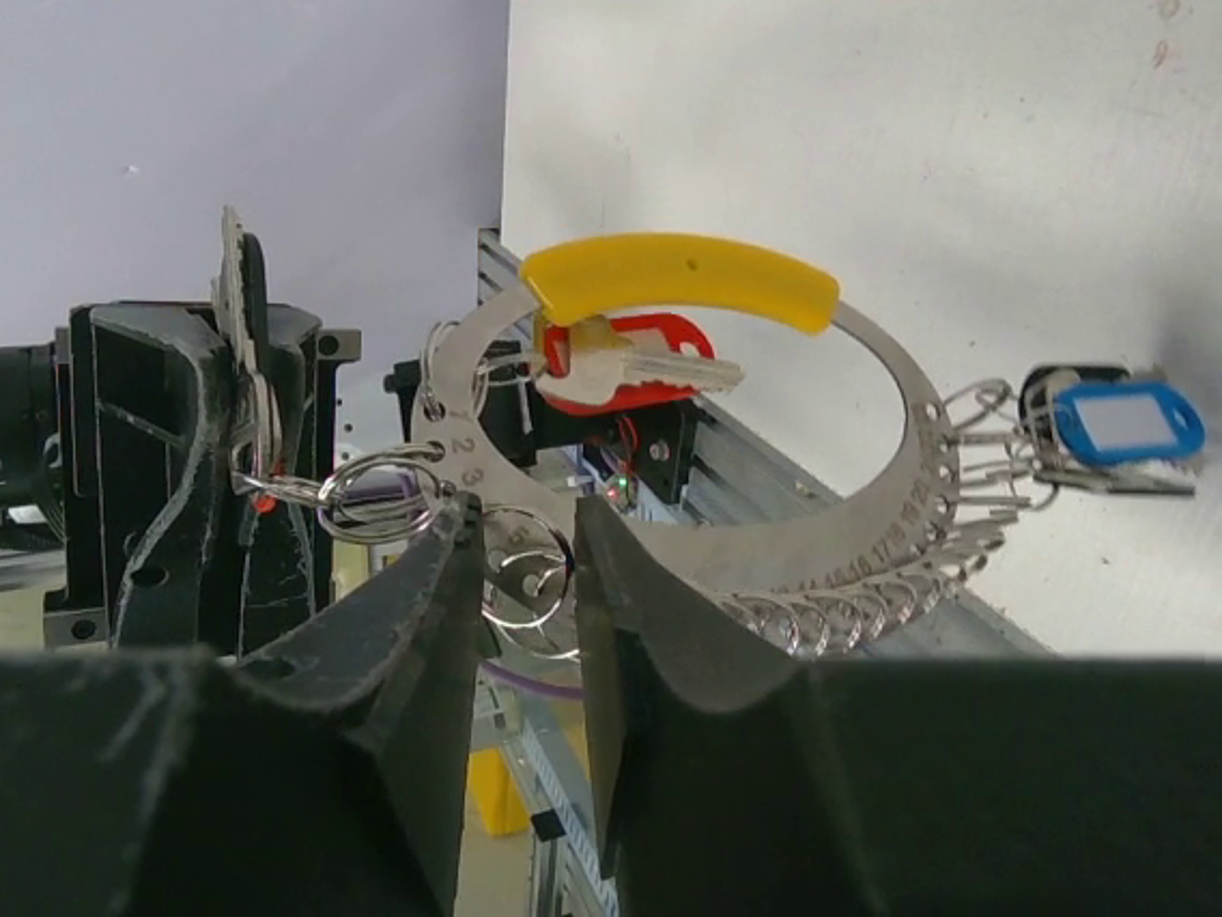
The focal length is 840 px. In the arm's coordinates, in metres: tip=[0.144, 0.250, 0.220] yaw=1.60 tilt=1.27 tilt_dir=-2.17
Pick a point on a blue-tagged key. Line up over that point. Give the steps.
Blue-tagged key: pixel (1115, 422)
Going straight down, the gripper lands at: (542, 503)
Error right in the picture ≈ -0.006 m (measured parallel to the ground, though from here the point appears right of the landing spot)
Error up in the picture ≈ -0.005 m (measured parallel to the ground, though from here the point appears above the landing spot)
Picture right, in the arm's axes = (cos(yaw), sin(yaw)) = (cos(1.60), sin(1.60)) = (-0.029, 1.000)
Picture up, in the arm's axes = (-sin(yaw), cos(yaw)) = (-1.000, -0.029)
Move = error right · picture right + error up · picture up = -0.006 · (-0.029, 1.000) + (-0.005) · (-1.000, -0.029) = (0.005, -0.006) m
Target = tip + move = (0.144, 0.250) + (0.005, -0.006) = (0.149, 0.244) m
Distance to move = √(0.005² + (-0.006)²) = 0.008 m
Lined up already (within 0.02 m)? 0.008 < 0.02, so yes
